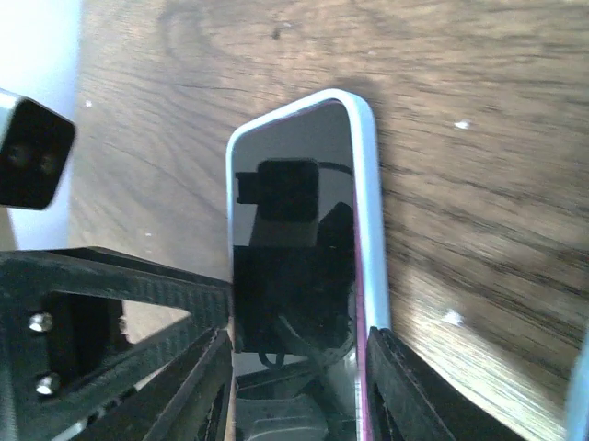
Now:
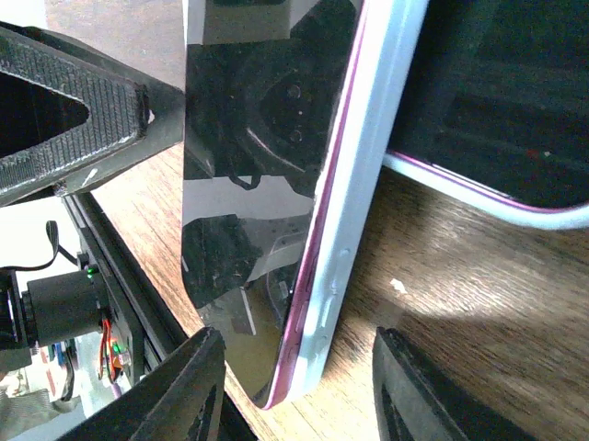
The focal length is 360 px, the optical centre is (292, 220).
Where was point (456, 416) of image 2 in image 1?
on the gripper
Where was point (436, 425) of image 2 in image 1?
on the gripper
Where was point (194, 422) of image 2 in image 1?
on the gripper
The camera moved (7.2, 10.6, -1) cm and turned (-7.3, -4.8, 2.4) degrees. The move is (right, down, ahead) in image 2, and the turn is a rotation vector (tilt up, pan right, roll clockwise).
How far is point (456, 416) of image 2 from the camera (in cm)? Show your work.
Match in image 1: it moves with the camera, so can't triangulate
Depth ≈ 5.4 cm
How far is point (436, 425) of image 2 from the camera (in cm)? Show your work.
Match in image 1: it moves with the camera, so can't triangulate
Depth ≈ 5.7 cm
